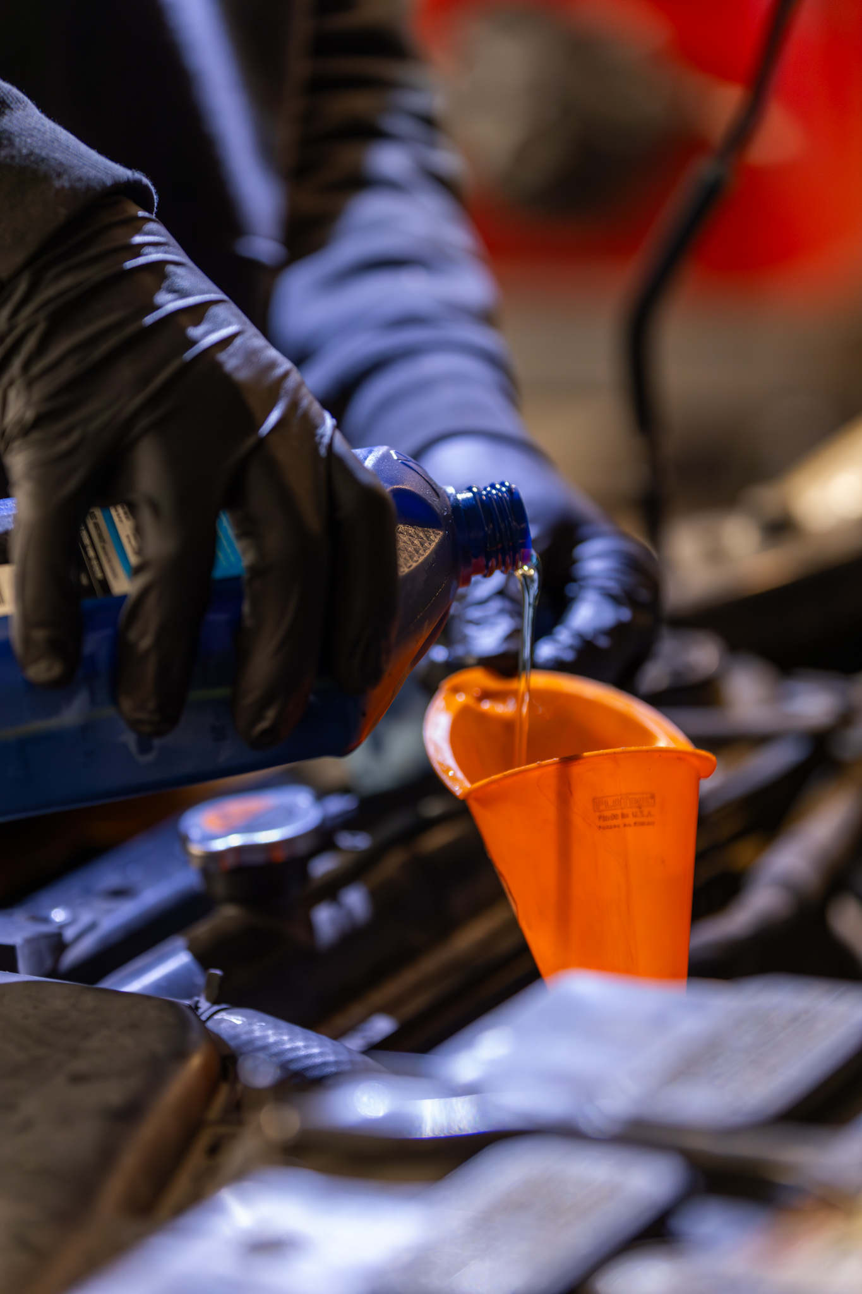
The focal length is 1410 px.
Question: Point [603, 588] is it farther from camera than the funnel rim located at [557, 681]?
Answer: yes

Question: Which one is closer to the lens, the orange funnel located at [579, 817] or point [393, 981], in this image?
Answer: Going with the orange funnel located at [579, 817].

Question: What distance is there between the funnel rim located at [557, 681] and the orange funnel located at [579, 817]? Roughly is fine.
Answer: They're about 8cm apart.

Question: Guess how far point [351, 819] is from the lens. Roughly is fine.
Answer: 65cm or so.

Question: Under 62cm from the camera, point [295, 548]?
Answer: yes

